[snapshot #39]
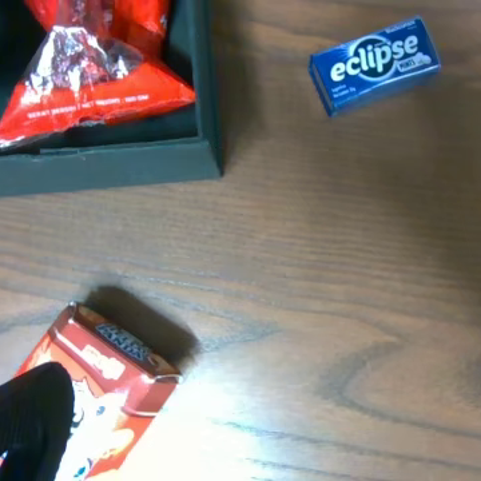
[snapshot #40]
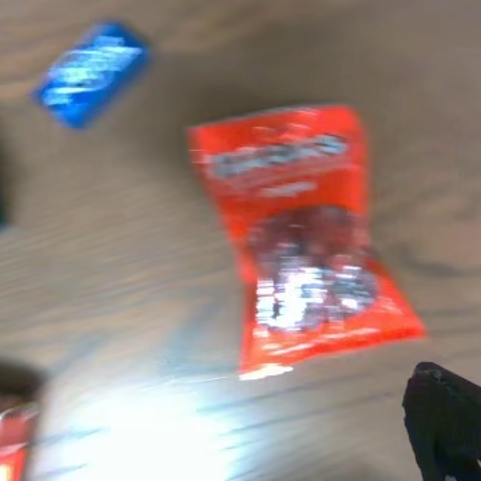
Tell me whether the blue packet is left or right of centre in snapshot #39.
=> right
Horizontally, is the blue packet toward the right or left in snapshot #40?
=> left
